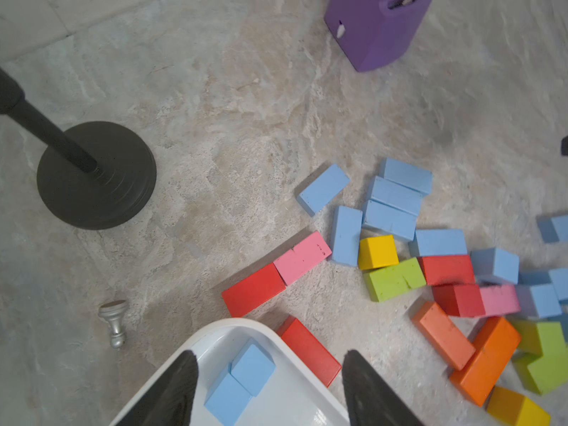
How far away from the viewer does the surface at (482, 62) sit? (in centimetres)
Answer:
38.6 cm or so.
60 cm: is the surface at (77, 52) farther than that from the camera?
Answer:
No
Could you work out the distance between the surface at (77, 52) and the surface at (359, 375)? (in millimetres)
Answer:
The distance is about 416 mm.
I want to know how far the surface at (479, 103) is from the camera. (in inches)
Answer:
I'd estimate 14.3 in.
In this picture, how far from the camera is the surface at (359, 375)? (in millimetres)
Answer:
It's 76 mm away.
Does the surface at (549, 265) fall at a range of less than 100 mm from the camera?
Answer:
No
